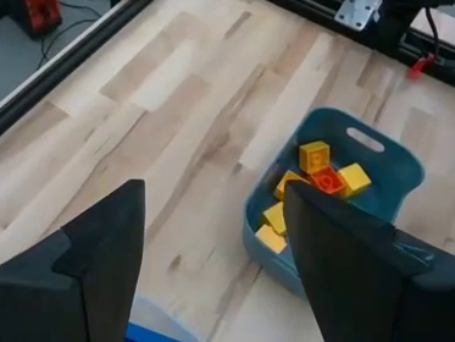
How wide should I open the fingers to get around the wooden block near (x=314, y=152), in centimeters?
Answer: 3.8 centimeters, roughly.
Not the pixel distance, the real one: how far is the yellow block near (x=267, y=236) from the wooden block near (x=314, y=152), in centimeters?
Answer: Straight line: 13.3 centimeters.
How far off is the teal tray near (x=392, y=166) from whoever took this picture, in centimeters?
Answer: The teal tray near (x=392, y=166) sits about 46.3 centimeters away.
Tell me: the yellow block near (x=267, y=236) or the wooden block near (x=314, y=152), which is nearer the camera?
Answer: The yellow block is the nearer one.
